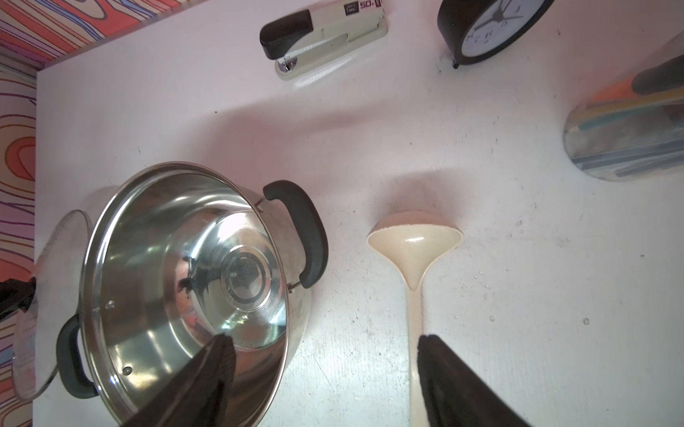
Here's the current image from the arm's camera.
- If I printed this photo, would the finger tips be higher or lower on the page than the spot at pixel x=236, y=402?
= higher
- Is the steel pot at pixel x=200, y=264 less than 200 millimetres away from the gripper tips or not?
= no
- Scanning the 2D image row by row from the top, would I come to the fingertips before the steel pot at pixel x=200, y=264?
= no
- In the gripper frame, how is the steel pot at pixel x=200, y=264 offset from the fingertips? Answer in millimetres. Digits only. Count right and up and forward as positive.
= -200, -141, 230
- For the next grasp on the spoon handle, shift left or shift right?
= right
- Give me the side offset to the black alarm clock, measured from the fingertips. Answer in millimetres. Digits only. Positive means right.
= 135
